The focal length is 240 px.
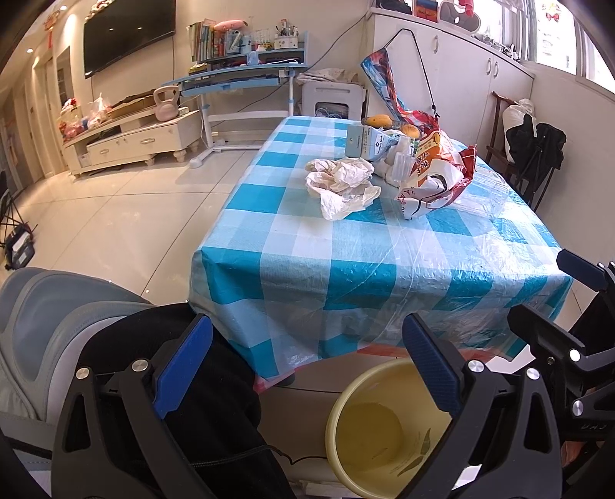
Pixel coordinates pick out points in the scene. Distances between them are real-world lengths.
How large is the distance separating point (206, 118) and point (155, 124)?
35.4 centimetres

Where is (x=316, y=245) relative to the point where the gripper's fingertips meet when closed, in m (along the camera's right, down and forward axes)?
(0.009, -0.038, 0.066)

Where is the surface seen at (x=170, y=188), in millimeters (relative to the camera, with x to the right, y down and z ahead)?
(-746, -333, 1120)

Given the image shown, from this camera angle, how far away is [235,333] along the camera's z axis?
0.711 ft

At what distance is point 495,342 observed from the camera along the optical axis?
258mm

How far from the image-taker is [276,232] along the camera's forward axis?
207 millimetres

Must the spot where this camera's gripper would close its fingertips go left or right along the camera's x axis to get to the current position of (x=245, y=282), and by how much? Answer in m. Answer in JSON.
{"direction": "left", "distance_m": 0.050}

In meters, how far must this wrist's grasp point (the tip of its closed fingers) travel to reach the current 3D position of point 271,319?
0.107

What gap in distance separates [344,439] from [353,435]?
0.79 inches

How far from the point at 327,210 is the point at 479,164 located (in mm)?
435

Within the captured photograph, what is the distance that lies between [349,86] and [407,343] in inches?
54.76

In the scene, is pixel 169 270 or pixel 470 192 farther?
pixel 169 270

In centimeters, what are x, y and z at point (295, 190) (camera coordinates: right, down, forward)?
(-1.2, -6.7, 26.4)

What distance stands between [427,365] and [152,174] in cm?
168.0

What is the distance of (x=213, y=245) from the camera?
0.631 ft

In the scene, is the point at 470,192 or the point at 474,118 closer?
the point at 470,192

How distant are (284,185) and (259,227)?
3.23 inches

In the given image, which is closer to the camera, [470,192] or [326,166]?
[326,166]

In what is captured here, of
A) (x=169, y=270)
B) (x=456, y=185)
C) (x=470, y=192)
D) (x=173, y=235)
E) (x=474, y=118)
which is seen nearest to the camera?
(x=456, y=185)

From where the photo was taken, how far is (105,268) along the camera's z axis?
0.722 meters

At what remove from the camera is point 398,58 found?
90.4cm

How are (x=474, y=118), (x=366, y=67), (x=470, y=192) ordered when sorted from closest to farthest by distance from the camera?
(x=470, y=192) < (x=366, y=67) < (x=474, y=118)

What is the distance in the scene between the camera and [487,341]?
0.259 meters

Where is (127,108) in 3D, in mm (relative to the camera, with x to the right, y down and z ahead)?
(-1319, -1039, 1136)

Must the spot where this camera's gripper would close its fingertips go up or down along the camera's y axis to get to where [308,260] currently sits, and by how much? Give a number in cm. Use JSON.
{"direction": "up", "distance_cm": 2.6}

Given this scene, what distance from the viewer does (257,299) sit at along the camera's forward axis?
20.8cm

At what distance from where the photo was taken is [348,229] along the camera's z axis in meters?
0.215
